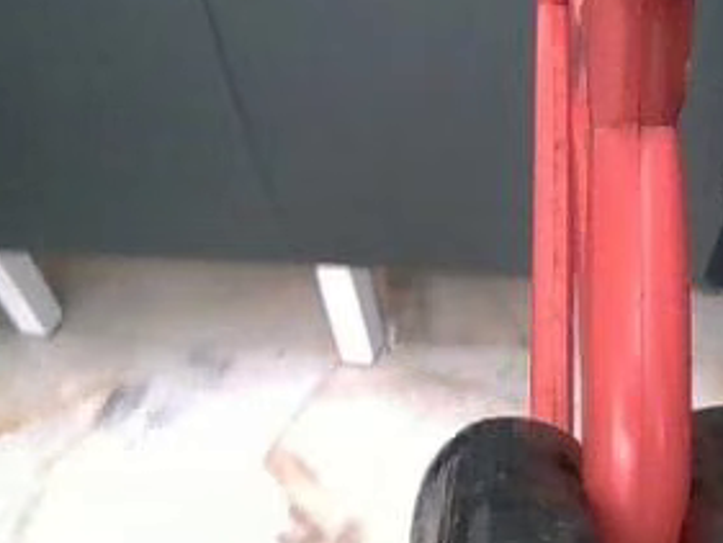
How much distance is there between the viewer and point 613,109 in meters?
0.08

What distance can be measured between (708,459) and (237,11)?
2.373ft

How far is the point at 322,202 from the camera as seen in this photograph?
87.1 cm

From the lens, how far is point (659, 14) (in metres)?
0.08

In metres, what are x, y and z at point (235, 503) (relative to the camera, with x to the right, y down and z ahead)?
(-0.119, 0.221, 1.003)

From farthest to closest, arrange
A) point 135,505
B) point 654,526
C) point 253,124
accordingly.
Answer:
point 135,505
point 253,124
point 654,526

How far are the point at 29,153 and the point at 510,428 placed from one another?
0.89 m

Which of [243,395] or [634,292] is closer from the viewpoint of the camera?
[634,292]

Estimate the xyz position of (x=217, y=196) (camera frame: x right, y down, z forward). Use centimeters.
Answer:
(-11.5, -5.9, 90.1)

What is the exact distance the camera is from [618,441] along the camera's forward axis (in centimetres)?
7.6

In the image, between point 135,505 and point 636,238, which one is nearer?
point 636,238

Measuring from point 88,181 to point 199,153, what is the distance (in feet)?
0.37

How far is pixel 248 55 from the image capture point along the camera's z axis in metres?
0.79

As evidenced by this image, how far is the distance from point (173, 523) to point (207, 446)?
93mm

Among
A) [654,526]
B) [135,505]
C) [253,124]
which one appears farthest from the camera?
[135,505]

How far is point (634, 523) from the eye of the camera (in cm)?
7.5

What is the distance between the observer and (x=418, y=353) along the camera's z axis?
109.6cm

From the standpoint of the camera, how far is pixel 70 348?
47.76 inches

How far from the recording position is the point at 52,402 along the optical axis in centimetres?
115.4

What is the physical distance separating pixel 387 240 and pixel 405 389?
0.24 meters

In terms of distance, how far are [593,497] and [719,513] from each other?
0.034ft

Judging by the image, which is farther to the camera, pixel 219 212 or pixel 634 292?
pixel 219 212

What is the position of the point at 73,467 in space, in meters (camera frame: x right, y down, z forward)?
(-0.284, 0.198, 1.083)
